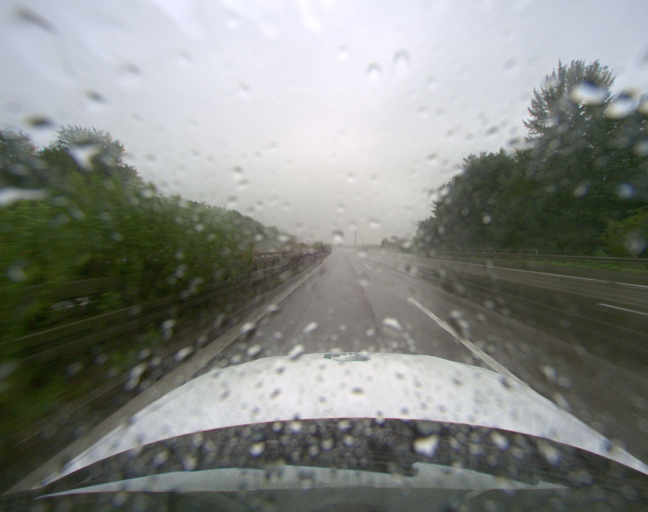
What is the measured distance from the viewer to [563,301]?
23.1 ft

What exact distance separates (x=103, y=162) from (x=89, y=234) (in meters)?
0.99

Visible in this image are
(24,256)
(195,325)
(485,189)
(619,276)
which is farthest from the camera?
(485,189)

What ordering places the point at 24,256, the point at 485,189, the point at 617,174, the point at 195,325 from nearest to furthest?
the point at 24,256
the point at 195,325
the point at 617,174
the point at 485,189

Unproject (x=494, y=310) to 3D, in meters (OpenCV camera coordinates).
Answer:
(3.93, 1.24, 6.36)

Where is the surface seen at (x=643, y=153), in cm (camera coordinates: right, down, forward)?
(2532, -796, 2060)

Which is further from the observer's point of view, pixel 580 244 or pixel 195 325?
pixel 580 244

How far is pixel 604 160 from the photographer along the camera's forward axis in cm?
2230

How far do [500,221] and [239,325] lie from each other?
31.0 meters

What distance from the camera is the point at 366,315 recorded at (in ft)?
20.7

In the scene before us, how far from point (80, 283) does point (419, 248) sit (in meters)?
52.5

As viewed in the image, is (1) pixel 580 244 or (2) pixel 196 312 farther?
(1) pixel 580 244

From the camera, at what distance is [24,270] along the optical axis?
9.87 feet

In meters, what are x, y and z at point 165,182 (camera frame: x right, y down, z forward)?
(-2.46, -1.15, 4.60)

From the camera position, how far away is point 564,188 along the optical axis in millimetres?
24543

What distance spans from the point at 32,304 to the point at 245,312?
4600mm

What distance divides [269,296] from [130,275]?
15.7ft

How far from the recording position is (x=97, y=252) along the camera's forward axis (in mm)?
3878

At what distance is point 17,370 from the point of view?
2472mm

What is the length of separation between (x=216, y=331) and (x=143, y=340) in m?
1.27

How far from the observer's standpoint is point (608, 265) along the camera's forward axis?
14.3 meters

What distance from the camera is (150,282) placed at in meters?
4.56

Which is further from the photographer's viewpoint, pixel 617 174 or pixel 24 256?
pixel 617 174
